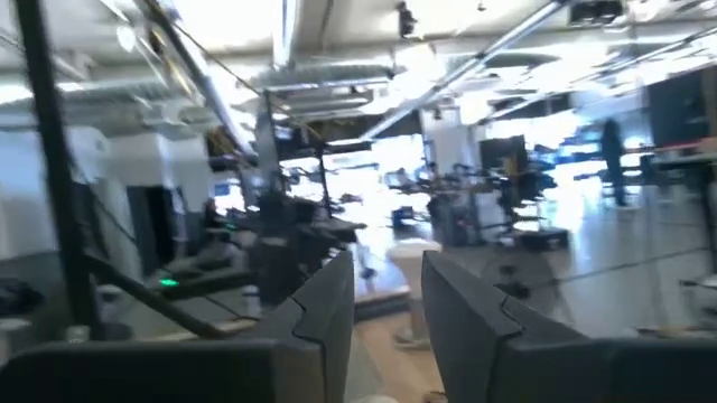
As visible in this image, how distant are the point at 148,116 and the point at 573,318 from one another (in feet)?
16.89

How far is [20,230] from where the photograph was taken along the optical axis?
293.0 cm

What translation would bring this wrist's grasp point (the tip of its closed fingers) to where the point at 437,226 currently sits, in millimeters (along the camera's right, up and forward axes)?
(1128, -305, 4973)

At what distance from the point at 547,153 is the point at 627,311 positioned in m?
2.84

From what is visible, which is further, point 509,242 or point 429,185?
point 429,185

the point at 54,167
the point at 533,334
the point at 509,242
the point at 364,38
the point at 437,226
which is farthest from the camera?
the point at 437,226

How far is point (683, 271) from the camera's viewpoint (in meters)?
3.00

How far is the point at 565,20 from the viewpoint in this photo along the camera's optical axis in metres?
4.31

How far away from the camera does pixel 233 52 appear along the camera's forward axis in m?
3.77

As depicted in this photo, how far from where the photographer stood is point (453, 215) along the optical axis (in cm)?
504.2

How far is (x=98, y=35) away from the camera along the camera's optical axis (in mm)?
3380

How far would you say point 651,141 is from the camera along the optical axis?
273.1cm

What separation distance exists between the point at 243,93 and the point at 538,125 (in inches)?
150.73

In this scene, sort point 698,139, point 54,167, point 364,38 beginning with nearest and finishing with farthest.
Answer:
point 54,167 < point 698,139 < point 364,38

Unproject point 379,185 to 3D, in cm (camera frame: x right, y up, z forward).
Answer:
(32.1, 25.1, 501.2)

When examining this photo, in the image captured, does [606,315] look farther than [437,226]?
No

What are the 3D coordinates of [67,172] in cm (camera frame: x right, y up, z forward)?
(-52.1, 5.5, 65.2)

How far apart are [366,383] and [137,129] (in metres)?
5.50

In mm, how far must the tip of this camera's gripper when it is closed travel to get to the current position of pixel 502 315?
45

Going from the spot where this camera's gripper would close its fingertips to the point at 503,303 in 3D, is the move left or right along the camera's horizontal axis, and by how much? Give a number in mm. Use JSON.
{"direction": "right", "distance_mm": 19}

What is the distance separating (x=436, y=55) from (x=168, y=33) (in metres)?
2.79

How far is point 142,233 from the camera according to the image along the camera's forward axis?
506.5cm

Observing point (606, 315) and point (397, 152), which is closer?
point (606, 315)

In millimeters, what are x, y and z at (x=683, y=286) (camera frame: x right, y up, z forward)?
(2375, -597, 2608)

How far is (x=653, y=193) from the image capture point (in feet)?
15.43

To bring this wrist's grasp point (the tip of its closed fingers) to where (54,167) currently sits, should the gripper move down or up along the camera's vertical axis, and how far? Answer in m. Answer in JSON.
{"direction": "up", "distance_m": 0.083}

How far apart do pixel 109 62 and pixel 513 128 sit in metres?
4.93
